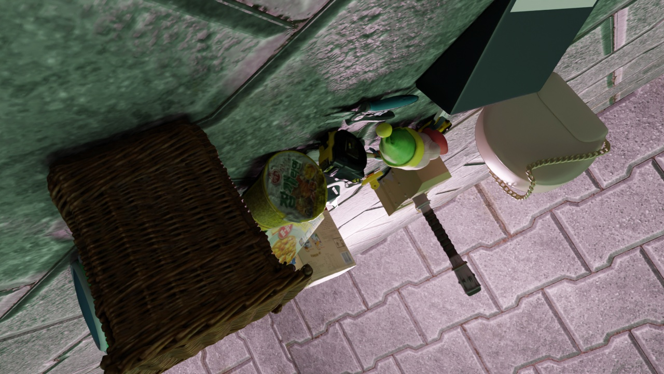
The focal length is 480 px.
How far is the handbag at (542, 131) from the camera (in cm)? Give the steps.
Opposite edges: (489, 171), (598, 117)
Physical size ≈ 22.8 cm
Apparent size = √((598 - 489)² + (171 - 117)²) = 122 px
Depth = focal length × physical size / apparent size = 480 × 22.8 / 122 = 89.7 cm
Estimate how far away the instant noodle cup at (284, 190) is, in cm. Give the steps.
Opposite edges: (241, 196), (327, 195)
Physical size ≈ 11.7 cm
Apparent size = √((327 - 241)² + (196 - 195)²) = 86 px
Depth = focal length × physical size / apparent size = 480 × 11.7 / 86 = 65.3 cm
